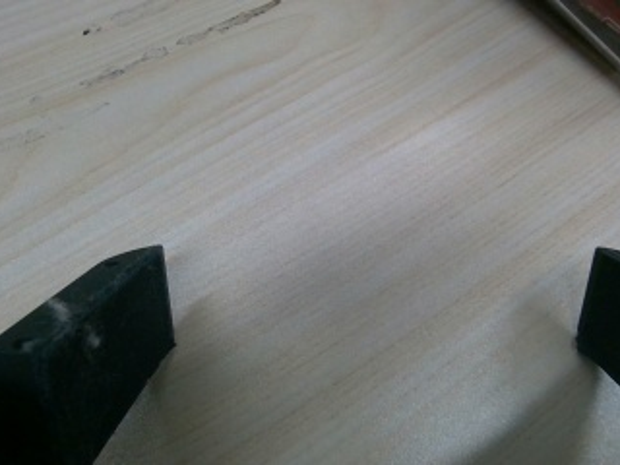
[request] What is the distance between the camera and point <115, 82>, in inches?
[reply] 5.4
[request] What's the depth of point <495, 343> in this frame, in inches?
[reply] 3.6
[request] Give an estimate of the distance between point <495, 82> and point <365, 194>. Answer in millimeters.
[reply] 59
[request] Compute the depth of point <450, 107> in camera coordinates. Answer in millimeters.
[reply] 124
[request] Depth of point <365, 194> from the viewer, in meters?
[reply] 0.112
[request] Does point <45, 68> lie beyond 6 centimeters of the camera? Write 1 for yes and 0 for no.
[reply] 1
